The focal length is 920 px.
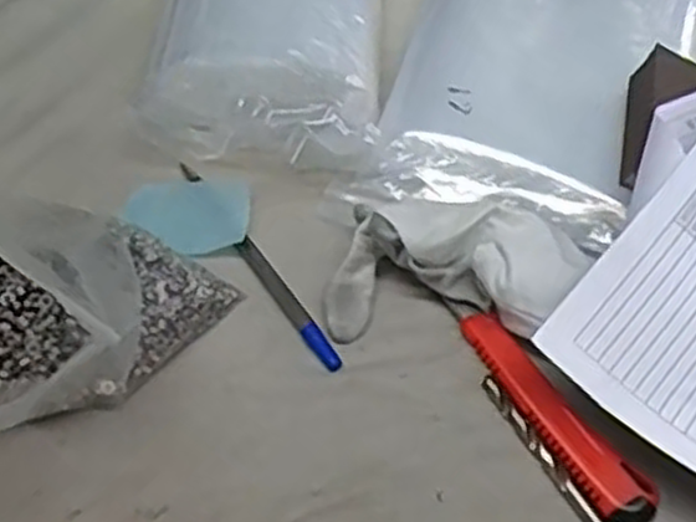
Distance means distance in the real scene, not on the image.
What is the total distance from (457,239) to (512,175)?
6.4cm

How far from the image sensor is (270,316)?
431 millimetres

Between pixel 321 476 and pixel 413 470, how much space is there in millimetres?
38

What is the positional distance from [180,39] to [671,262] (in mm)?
272

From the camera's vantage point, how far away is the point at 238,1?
1.625ft

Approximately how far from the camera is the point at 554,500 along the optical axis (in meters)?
0.380

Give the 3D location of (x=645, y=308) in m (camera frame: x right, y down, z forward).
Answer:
(0.125, 0.020, 0.380)

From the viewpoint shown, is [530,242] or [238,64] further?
[238,64]

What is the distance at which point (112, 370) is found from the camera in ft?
1.272

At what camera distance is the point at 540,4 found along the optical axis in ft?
1.697

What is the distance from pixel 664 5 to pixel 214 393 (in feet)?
1.151

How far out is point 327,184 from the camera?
1.533 feet

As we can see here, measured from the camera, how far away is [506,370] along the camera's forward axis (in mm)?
412

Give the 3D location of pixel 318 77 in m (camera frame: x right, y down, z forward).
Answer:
(-0.014, -0.092, 0.458)

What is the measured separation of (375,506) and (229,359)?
9.3 cm

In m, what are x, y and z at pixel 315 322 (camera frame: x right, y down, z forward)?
(-0.014, 0.028, 0.425)

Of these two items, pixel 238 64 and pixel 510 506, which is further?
pixel 238 64

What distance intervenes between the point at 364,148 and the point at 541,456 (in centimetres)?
17.0

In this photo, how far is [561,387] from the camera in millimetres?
404

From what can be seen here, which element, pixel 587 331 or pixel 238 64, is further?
pixel 238 64

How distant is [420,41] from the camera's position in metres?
0.512
